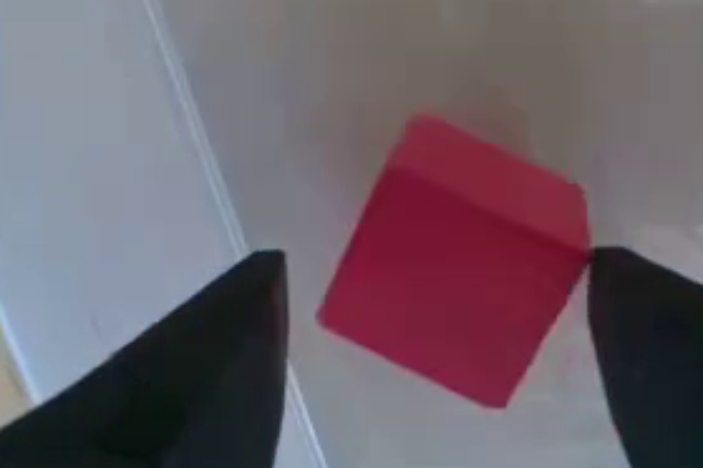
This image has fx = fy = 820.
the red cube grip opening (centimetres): 3.0
